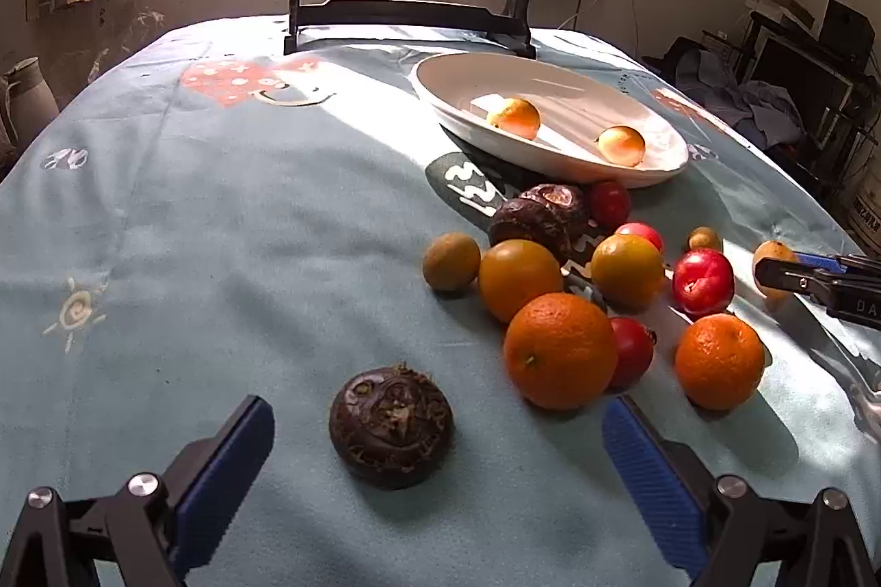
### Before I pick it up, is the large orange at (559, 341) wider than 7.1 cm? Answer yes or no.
No.

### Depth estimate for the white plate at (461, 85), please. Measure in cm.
Close to 38.2 cm.

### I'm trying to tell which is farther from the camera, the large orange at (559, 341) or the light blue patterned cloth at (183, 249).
It would be the light blue patterned cloth.

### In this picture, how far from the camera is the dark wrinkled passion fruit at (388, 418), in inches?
About 5.1 in.

